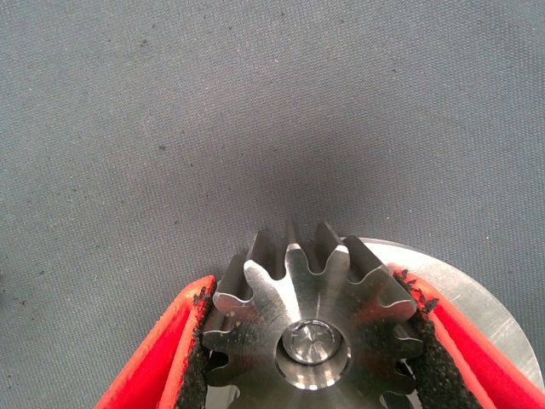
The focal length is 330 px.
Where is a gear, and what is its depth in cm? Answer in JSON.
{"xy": [307, 331], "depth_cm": 7.4}
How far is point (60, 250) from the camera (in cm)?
10.8
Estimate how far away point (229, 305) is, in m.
0.072
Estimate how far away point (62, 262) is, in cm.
10.9
